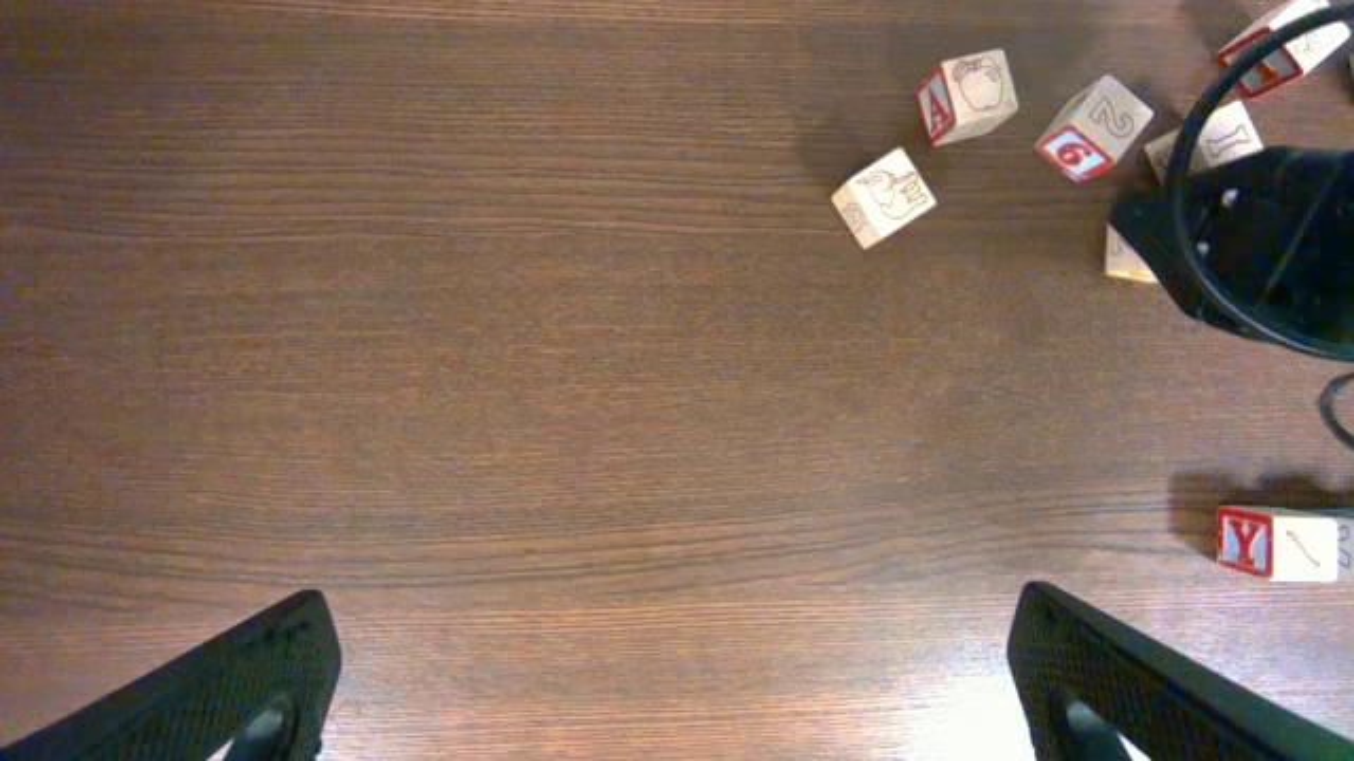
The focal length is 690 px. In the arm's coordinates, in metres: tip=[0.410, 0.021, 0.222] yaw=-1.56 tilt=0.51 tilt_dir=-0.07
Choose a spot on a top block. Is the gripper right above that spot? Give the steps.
Top block: pixel (965, 96)
Where the gripper would land: (651, 480)
Offset right in the image ~ 0.139 m
Offset up in the image ~ 0.178 m
Image right, in the arm's axes = (cos(yaw), sin(yaw)) = (cos(-1.56), sin(-1.56)) = (0.011, -1.000)
Image up, in the arm's axes = (-sin(yaw), cos(yaw)) = (1.000, 0.011)
Move = offset right * image right + offset up * image up = 0.139 * (0.011, -1.000) + 0.178 * (1.000, 0.011) = (0.180, -0.137) m
New position = tip + move = (0.410, 0.021) + (0.180, -0.137) = (0.590, -0.116) m
Distance to move = sqrt(0.180**2 + (-0.137)**2) = 0.226 m
Lined up (within 0.02 m)? 0.226 >= 0.02, so no
